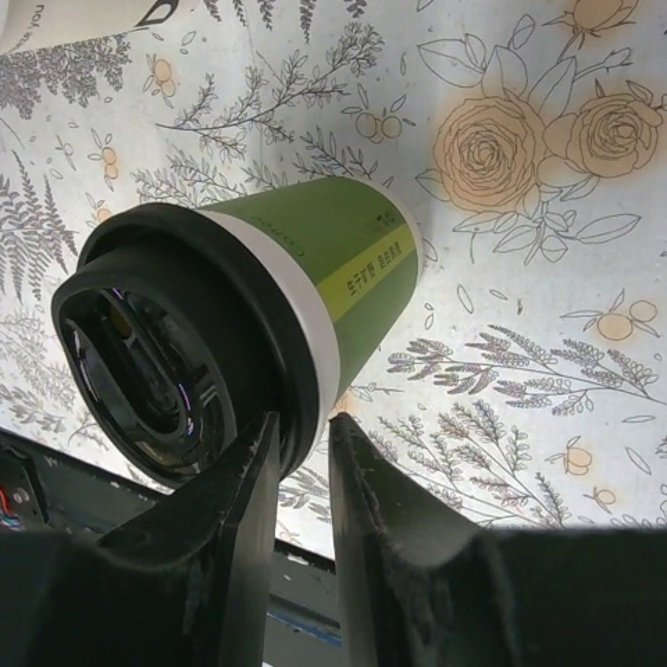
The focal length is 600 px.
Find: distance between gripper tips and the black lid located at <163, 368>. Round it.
approx. 4 cm
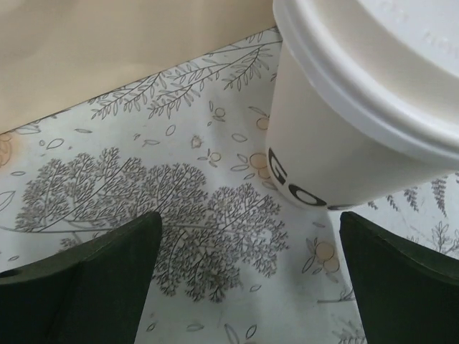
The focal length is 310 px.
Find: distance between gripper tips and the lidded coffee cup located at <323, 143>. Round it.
approx. 7 cm
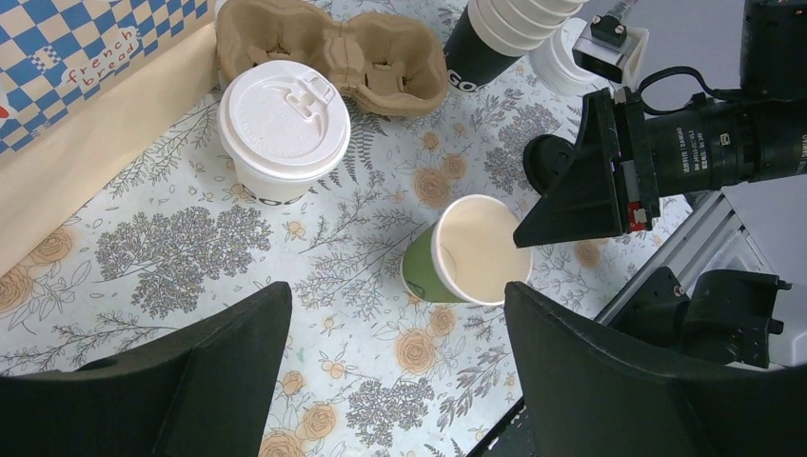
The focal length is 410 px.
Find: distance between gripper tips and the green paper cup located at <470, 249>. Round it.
approx. 23 cm
